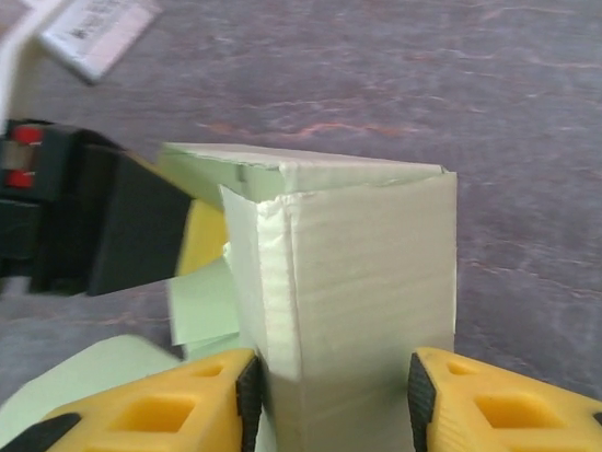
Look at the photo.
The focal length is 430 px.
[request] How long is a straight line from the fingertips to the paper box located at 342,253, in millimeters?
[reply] Approx. 29 millimeters.
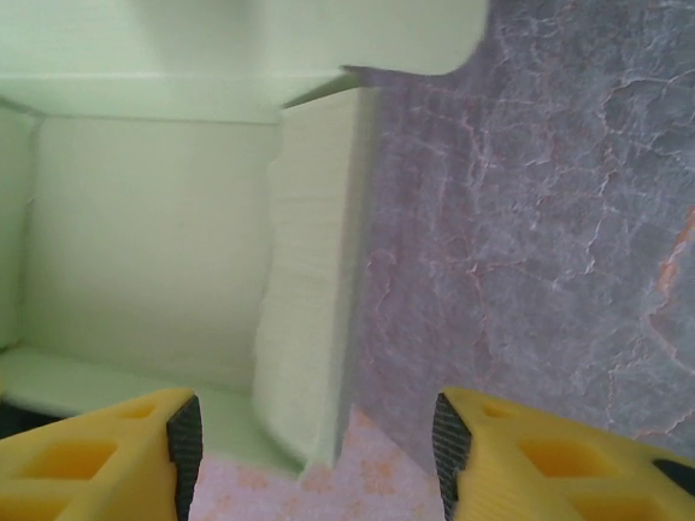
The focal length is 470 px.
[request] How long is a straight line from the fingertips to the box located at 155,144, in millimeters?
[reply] Approx. 125 millimeters.
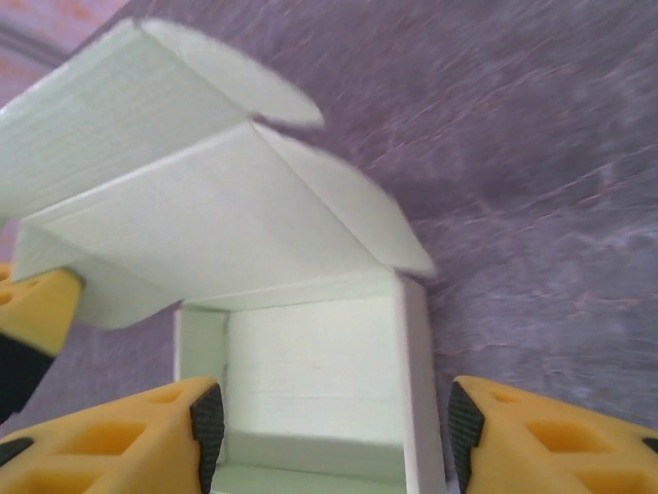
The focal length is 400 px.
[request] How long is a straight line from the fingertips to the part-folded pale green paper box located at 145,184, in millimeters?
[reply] Approx. 107 millimeters.
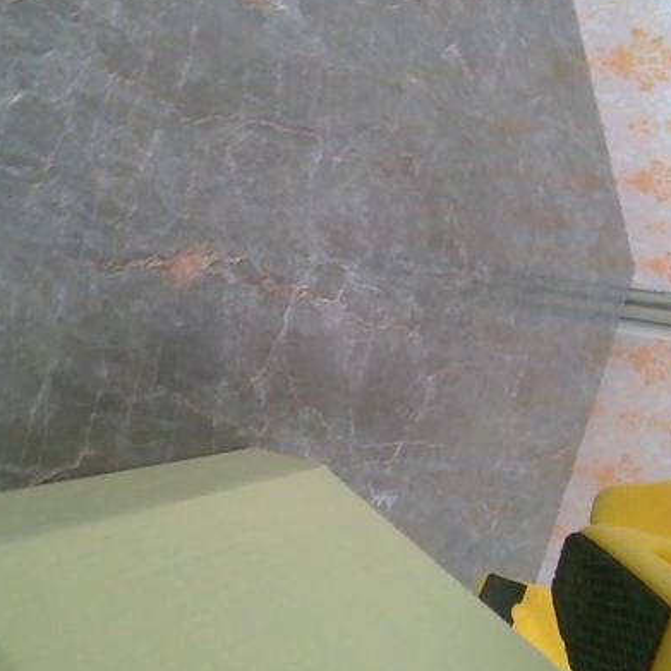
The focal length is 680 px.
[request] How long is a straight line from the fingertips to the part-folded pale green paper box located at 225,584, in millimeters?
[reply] Approx. 83 millimeters.
